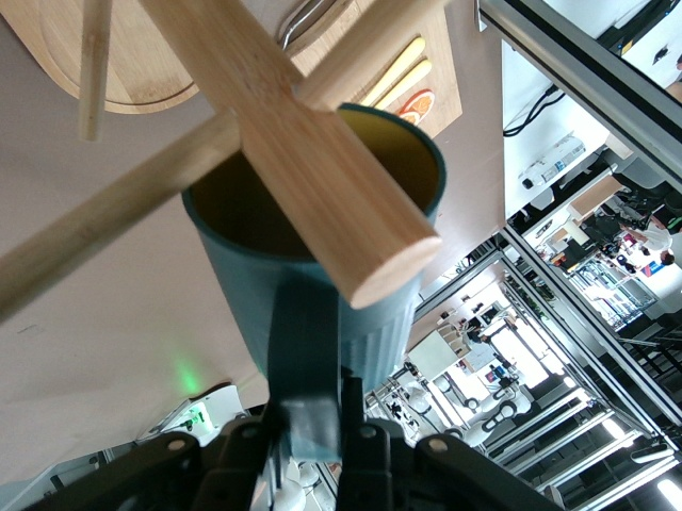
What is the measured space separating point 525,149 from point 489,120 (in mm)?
335

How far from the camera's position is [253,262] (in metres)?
0.100

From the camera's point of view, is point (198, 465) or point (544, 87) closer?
point (198, 465)

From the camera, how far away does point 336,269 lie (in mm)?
84

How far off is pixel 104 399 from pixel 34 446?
147 millimetres

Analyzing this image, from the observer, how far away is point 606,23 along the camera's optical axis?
2.378ft

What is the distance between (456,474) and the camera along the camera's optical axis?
9.8 cm

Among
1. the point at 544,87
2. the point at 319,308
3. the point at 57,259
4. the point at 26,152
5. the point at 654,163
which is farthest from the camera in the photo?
the point at 544,87

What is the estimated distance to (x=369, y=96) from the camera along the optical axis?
0.473 m

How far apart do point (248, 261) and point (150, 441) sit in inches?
2.32

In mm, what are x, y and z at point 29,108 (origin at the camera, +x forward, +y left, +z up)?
(297, 228, 110)

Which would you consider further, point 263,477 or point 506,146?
point 506,146

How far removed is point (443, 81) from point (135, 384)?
0.766 metres

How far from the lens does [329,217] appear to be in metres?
0.084

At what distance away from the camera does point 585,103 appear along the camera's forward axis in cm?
43.5

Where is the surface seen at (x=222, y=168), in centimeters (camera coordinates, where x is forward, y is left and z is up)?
(13.6, 4.0, 3.0)

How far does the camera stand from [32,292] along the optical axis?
0.075 metres

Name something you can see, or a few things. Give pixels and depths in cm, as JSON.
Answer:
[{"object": "handle", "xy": [304, 357], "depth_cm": 9.8}, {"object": "thinner peg", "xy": [108, 240], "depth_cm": 8.3}]
